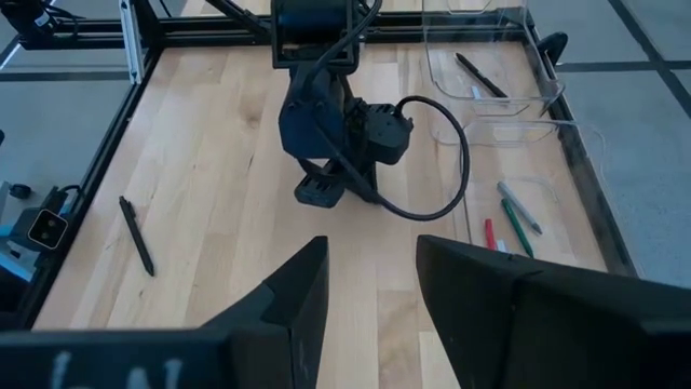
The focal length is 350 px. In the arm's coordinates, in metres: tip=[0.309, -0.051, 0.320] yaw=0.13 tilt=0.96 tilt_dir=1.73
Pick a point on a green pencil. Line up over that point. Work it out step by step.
Green pencil: at (504, 201)
Where the gripper would land: (367, 381)
Error right in the image ≈ 0.201 m
Error up in the image ≈ 0.222 m
Image right, in the arm's axes = (cos(yaw), sin(yaw)) = (cos(0.13), sin(0.13)) = (0.992, 0.130)
Image up, in the arm's axes = (-sin(yaw), cos(yaw)) = (-0.130, 0.992)
Move = error right × image right + error up × image up = 0.201 × (0.992, 0.130) + 0.222 × (-0.130, 0.992) = (0.171, 0.246) m
New position = tip + move = (0.309, -0.051) + (0.171, 0.246) = (0.480, 0.195) m
Distance to move = √(0.171² + 0.246²) = 0.300 m
Lined up before moving (within 0.02 m)? 0.300 ≥ 0.02, so no
